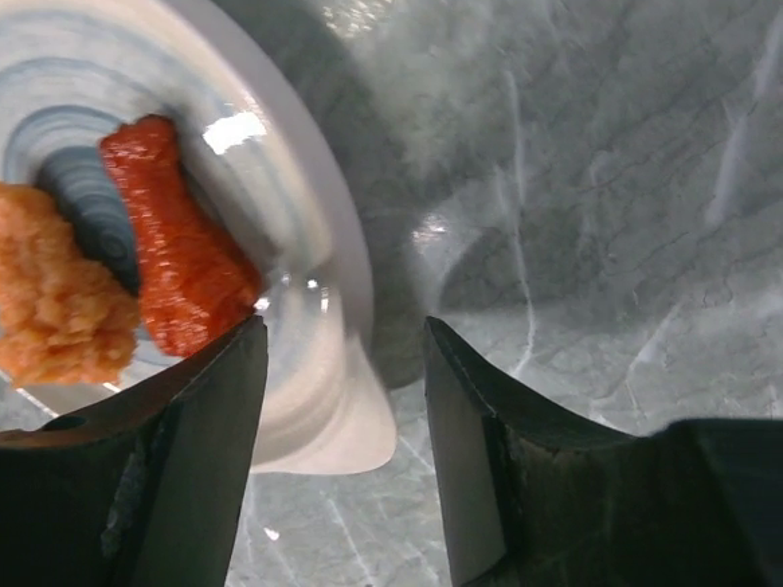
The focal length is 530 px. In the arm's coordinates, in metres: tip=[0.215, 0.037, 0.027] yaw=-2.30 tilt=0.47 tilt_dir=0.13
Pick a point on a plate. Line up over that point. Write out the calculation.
Plate: pixel (55, 43)
Going straight down, the gripper lands at: (344, 327)
Offset right in the image ~ -0.090 m
Offset up in the image ~ 0.070 m
Image right, in the arm's axes = (cos(yaw), sin(yaw)) = (cos(-2.30), sin(-2.30)) = (-0.666, -0.746)
Image up, in the arm's axes = (-sin(yaw), cos(yaw)) = (0.746, -0.666)
Move = offset right * image right + offset up * image up = -0.090 * (-0.666, -0.746) + 0.070 * (0.746, -0.666) = (0.112, 0.021) m
Goal = tip + move = (0.215, 0.037) + (0.112, 0.021) = (0.327, 0.058) m
Distance to move = sqrt(0.112**2 + 0.021**2) = 0.114 m
Lined up before the move (within 0.02 m)? 0.114 >= 0.02, so no
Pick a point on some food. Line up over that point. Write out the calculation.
Food: pixel (67, 319)
Going straight down, the gripper lands at: (344, 327)
Offset right in the image ~ -0.083 m
Offset up in the image ~ -0.005 m
Image right, in the arm's axes = (cos(yaw), sin(yaw)) = (cos(-2.30), sin(-2.30)) = (-0.666, -0.746)
Image up, in the arm's axes = (-sin(yaw), cos(yaw)) = (0.746, -0.666)
Move = offset right * image right + offset up * image up = -0.083 * (-0.666, -0.746) + (-0.005) * (0.746, -0.666) = (0.052, 0.065) m
Goal = tip + move = (0.215, 0.037) + (0.052, 0.065) = (0.267, 0.102) m
Distance to move = sqrt(0.052**2 + 0.065**2) = 0.083 m
Lined up before the move (within 0.02 m)? 0.083 >= 0.02, so no
